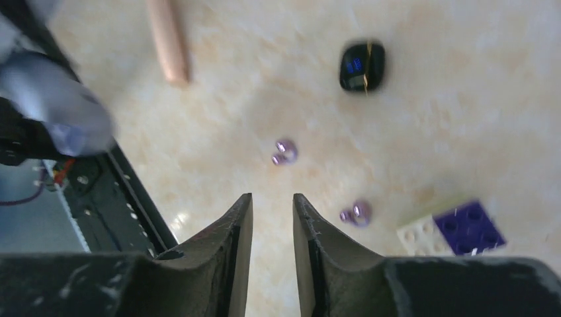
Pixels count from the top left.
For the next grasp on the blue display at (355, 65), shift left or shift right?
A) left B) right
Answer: B) right
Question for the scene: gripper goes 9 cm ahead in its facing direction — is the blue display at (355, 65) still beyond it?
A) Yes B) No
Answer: A) Yes
